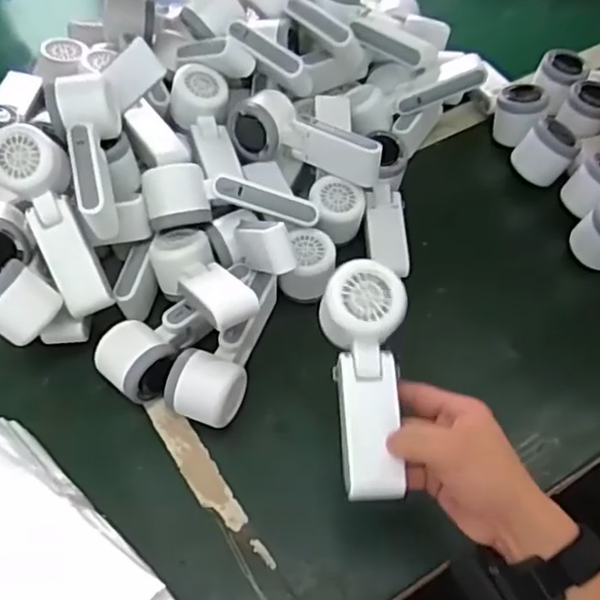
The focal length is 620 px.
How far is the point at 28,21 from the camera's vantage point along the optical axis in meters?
1.163

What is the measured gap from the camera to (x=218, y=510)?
0.498 m

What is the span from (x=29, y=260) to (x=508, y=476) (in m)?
0.463

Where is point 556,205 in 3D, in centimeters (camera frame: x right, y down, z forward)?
(28.4, -9.9, 70.5)

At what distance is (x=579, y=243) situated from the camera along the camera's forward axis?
0.651m

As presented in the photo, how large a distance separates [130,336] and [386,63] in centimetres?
46.9

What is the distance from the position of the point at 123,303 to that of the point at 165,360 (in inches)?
3.44

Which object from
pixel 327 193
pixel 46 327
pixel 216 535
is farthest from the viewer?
pixel 327 193

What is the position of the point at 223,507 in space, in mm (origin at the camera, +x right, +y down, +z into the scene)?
(-64, 174, 499)

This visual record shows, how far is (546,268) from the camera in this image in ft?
2.291

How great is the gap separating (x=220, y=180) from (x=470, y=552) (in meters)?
0.388

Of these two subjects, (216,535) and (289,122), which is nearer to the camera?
(216,535)

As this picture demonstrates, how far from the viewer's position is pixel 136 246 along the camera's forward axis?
62.5cm

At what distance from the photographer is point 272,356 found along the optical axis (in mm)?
598

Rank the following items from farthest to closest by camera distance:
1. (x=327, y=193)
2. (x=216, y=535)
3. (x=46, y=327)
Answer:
(x=327, y=193)
(x=46, y=327)
(x=216, y=535)

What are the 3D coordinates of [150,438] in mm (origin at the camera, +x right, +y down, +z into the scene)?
(-132, 125, 543)

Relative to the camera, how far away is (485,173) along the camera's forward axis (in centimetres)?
78.3

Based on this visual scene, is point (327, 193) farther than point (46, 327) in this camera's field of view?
Yes

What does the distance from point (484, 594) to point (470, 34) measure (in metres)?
0.957

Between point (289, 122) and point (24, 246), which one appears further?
point (289, 122)

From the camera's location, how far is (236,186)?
1.953 ft

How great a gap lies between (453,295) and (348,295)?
194 millimetres

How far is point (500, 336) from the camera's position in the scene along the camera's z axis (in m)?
0.577
